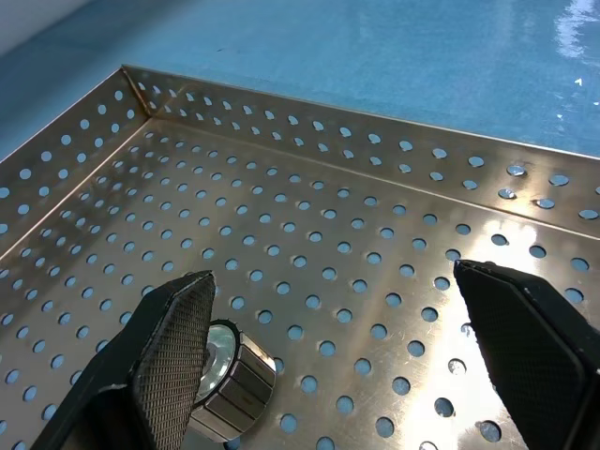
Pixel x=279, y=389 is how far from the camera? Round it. about 17 cm
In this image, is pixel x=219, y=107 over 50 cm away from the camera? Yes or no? no
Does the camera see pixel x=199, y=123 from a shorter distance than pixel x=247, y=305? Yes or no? no
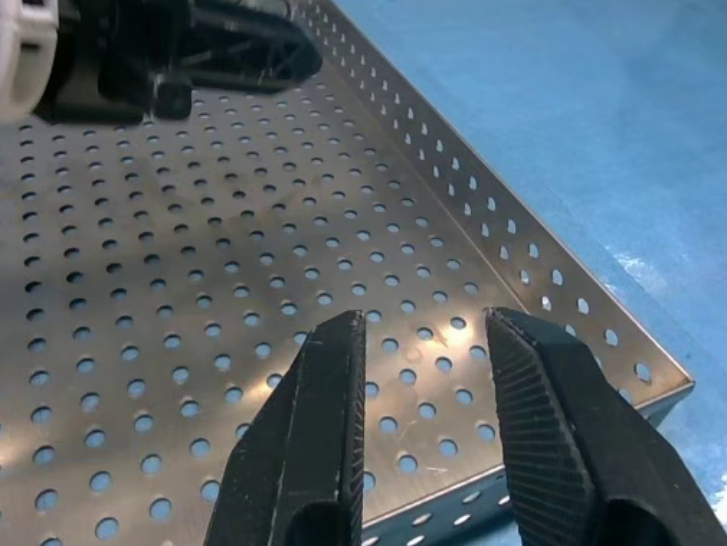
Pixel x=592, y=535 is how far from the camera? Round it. about 6 cm
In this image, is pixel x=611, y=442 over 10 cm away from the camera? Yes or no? no
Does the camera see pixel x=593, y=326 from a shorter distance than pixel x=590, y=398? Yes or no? no
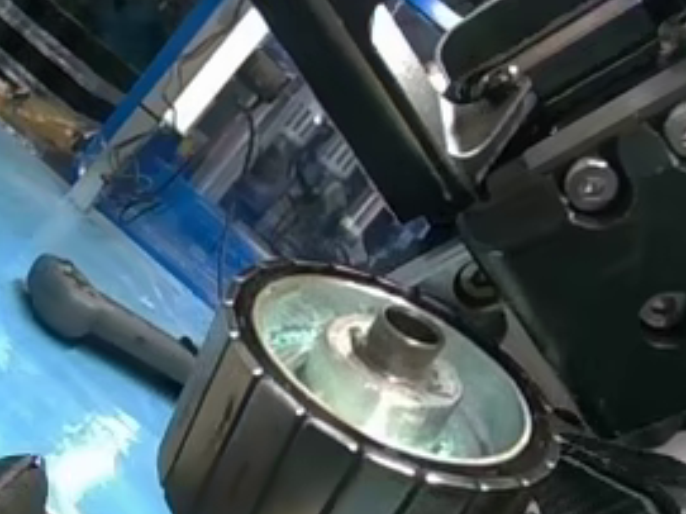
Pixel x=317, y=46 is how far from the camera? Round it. about 12 cm
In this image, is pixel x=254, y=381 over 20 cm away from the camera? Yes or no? no
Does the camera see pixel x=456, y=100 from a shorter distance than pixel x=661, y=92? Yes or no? no
